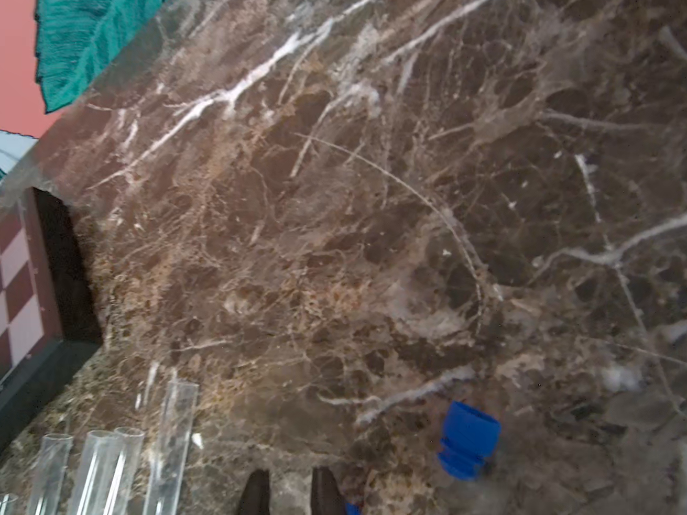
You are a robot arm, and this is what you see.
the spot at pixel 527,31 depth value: 16.9 cm.
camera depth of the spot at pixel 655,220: 13.3 cm.
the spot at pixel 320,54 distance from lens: 20.9 cm.
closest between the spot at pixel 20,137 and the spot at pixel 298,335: The spot at pixel 298,335.
